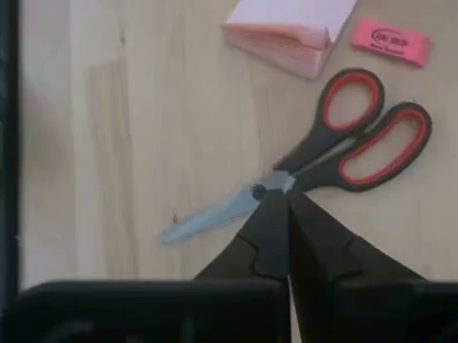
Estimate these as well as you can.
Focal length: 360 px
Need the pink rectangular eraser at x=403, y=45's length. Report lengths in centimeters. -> 5.0
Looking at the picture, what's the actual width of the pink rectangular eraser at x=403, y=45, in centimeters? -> 1.9
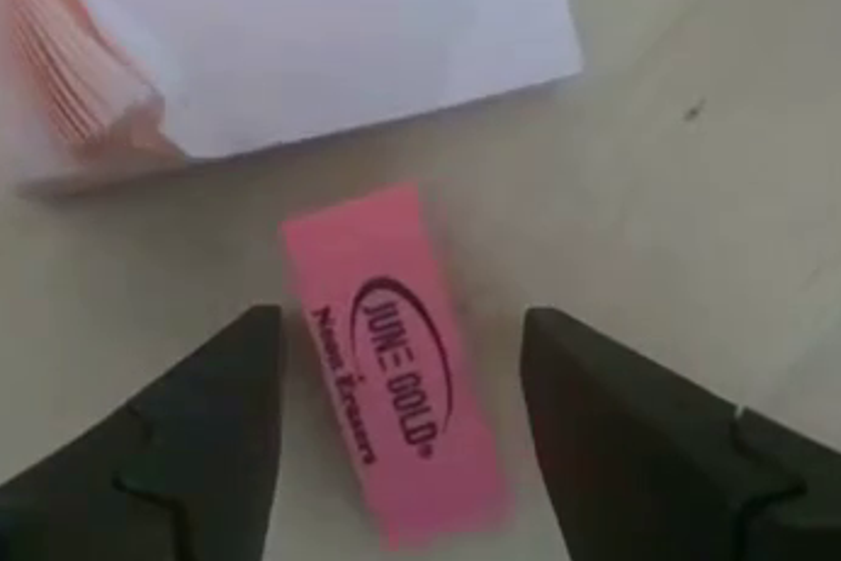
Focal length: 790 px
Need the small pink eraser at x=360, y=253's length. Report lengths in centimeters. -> 4.6
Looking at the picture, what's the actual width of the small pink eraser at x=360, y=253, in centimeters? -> 1.9
